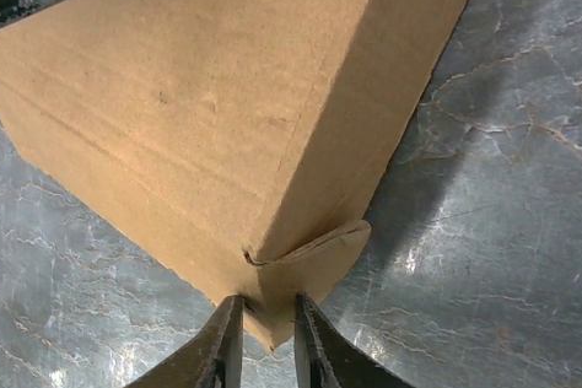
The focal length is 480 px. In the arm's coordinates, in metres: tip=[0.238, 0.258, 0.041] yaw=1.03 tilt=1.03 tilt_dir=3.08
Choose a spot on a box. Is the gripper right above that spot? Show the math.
Box: pixel (222, 101)
Going straight down, the gripper lands at: (266, 308)
Offset right in the picture ~ 0.002 m
Offset up in the picture ~ 0.059 m
Picture right, in the arm's axes = (cos(yaw), sin(yaw)) = (cos(1.03), sin(1.03)) = (0.515, 0.857)
Picture up, in the arm's axes = (-sin(yaw), cos(yaw)) = (-0.857, 0.515)
Move = offset right * picture right + offset up * picture up = 0.002 * (0.515, 0.857) + 0.059 * (-0.857, 0.515) = (-0.050, 0.032) m
New position = tip + move = (0.238, 0.258) + (-0.050, 0.032) = (0.188, 0.290) m
Distance to move = sqrt((-0.050)**2 + 0.032**2) = 0.059 m
Lined up (within 0.02 m)? 0.059 >= 0.02, so no
